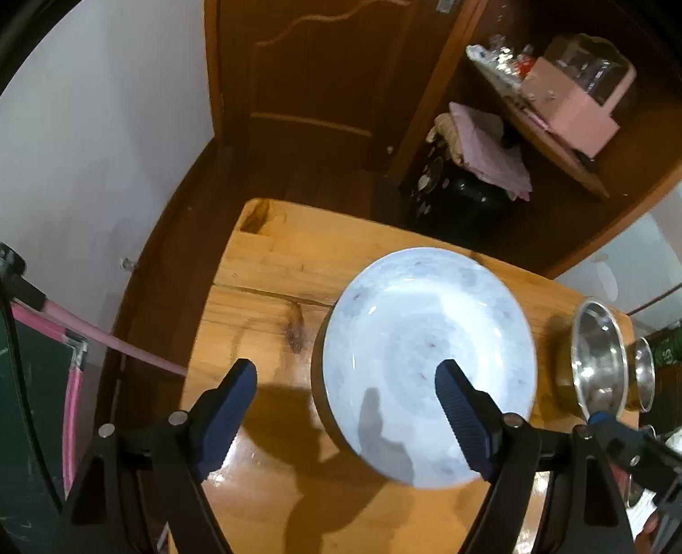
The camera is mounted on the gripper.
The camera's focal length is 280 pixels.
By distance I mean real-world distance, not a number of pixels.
Distance (the spot at (366, 403), the spot at (517, 393)) ... 5 in.
shallower of the spot at (317, 128) and the spot at (551, 314) ... The spot at (551, 314).
lens-to-spot at (433, 165) distance ... 36 in.
distant one of the spot at (366, 403), the spot at (264, 73) ... The spot at (264, 73).
point-to-point distance the spot at (433, 165)–the spot at (264, 73) ... 30 in.
distance between the spot at (409, 441) and the spot at (317, 128) ... 47 in.
